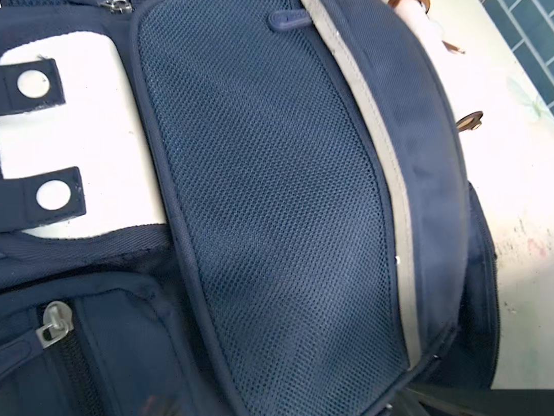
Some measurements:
Q: Answer left or right: which side of the grey strip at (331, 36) is the hand on in the photo?
A: Left
Q: If we drive the gripper forward 20 cm, do the fingertips stop short of the point where they'd be even with the grey strip? (Y/N)
A: N
